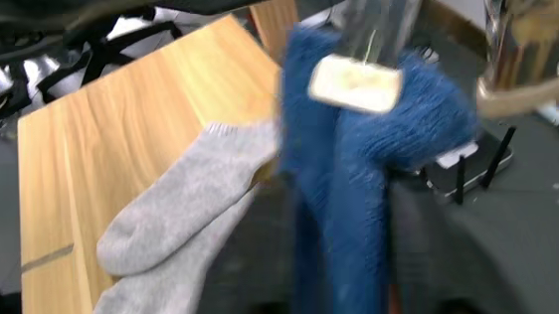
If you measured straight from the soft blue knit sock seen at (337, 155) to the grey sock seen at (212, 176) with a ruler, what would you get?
26.2 cm

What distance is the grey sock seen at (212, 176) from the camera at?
33.7 cm

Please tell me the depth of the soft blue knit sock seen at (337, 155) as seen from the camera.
9.1 cm

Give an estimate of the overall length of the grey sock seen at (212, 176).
18.0 cm

